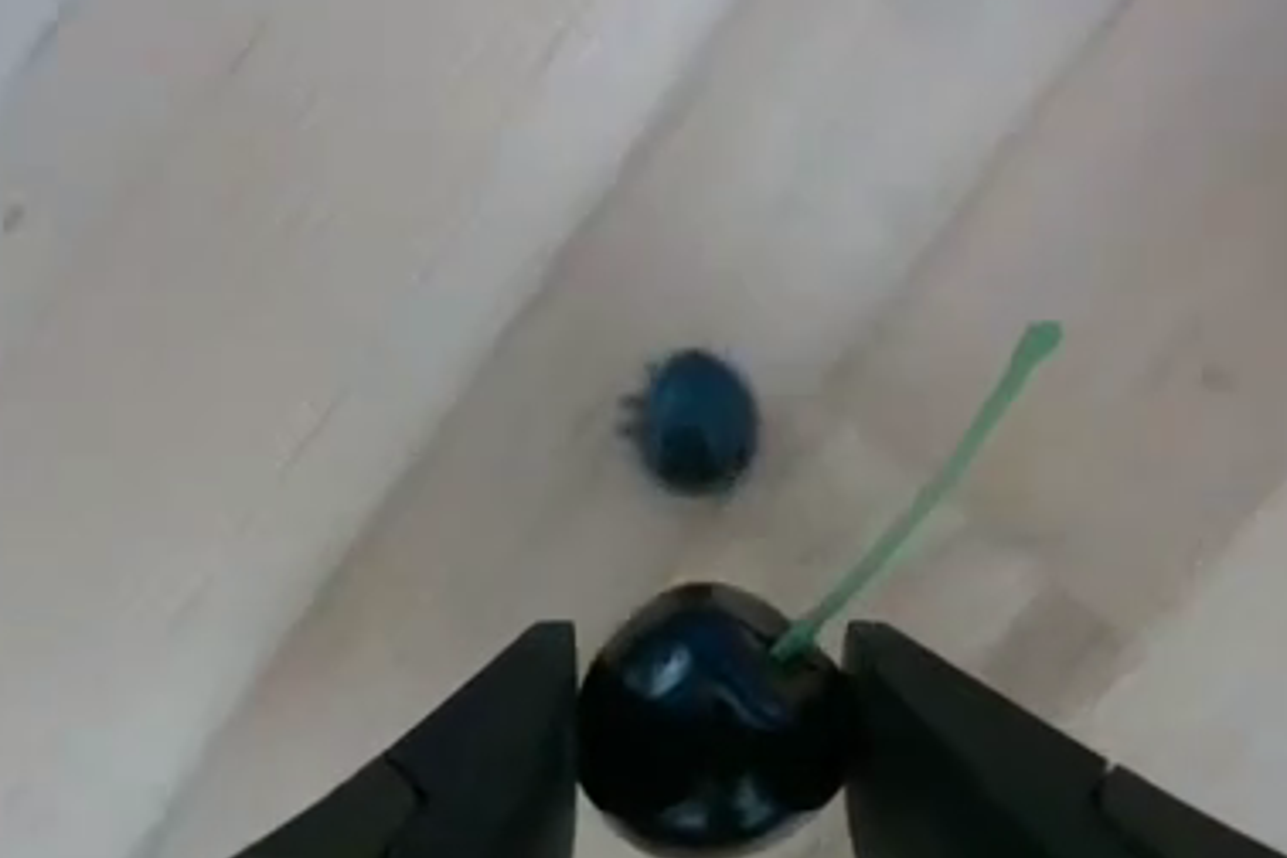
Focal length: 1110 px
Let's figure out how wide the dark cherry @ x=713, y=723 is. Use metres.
0.024 metres.
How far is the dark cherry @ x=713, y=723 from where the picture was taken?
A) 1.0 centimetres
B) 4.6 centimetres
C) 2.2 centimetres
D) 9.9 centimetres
D
